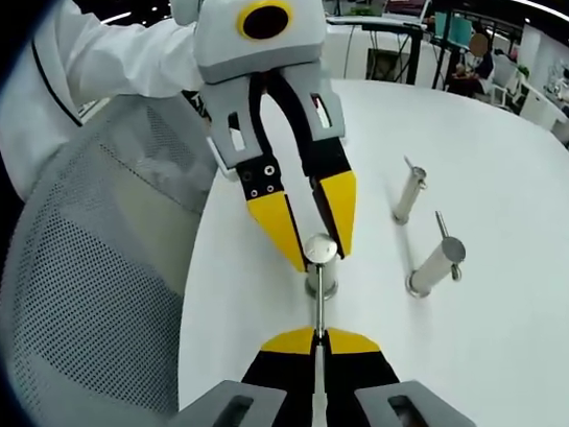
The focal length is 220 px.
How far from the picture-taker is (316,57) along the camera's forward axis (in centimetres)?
11.8

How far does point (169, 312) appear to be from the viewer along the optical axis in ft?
0.721

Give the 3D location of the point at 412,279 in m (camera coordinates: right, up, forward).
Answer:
(0.103, -0.052, 0.151)

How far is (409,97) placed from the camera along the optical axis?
383mm

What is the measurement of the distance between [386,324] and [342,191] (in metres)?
0.110

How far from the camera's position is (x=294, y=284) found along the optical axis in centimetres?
17.7

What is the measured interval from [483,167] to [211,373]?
430mm

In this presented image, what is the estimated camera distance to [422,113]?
336 millimetres

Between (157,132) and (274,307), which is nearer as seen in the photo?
(274,307)

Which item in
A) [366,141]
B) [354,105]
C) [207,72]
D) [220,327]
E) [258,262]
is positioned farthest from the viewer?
[354,105]

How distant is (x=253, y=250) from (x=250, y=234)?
0.018 m

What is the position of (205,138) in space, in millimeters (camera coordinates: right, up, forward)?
(-118, 111, 299)

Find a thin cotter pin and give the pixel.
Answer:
(318, 294)

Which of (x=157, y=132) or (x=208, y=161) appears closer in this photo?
(x=157, y=132)

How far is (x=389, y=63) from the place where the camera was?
4.881 ft

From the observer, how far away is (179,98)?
10.05 inches

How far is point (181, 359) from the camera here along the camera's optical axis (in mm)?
145

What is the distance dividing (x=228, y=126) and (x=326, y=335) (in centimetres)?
12.6
